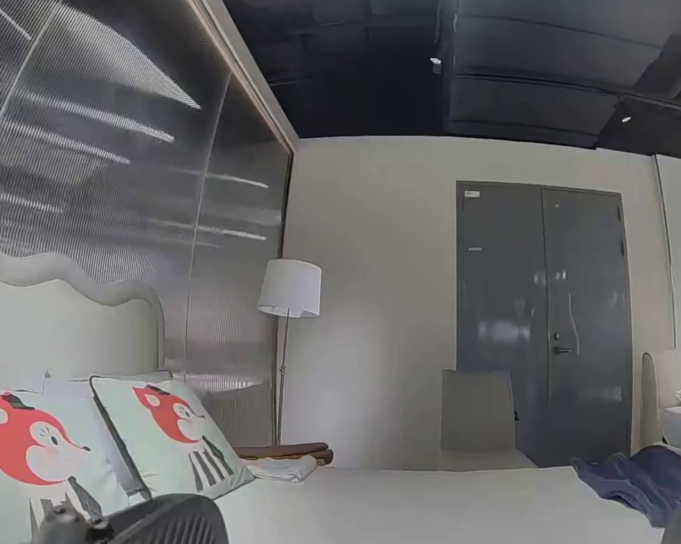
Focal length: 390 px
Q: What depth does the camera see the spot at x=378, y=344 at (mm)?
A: 2838 millimetres.
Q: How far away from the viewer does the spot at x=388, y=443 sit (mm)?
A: 2641 millimetres.
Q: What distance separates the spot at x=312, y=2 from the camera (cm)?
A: 284.2 centimetres.
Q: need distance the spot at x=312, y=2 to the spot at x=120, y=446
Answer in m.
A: 3.297 metres.
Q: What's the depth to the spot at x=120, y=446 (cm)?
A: 84.7 centimetres.
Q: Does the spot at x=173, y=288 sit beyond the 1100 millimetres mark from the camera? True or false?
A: True.
